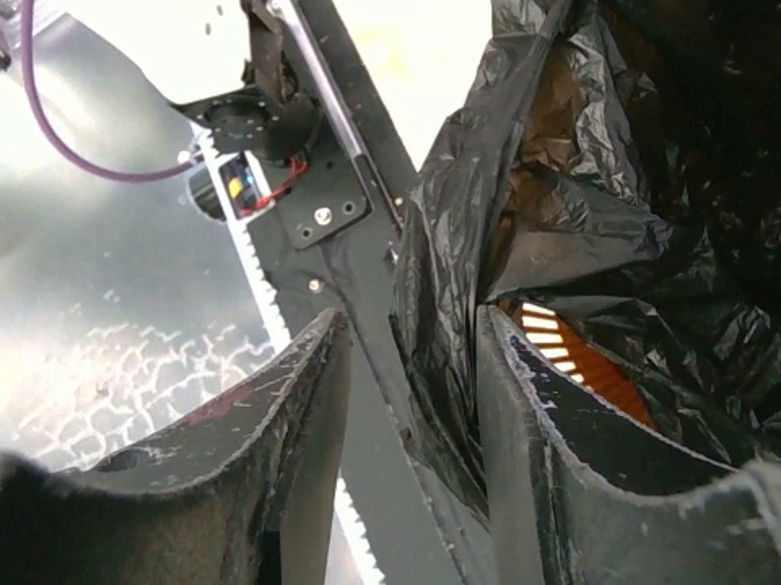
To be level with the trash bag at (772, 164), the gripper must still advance 16.1 centimeters.
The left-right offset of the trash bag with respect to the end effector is 17.1 centimeters to the right.
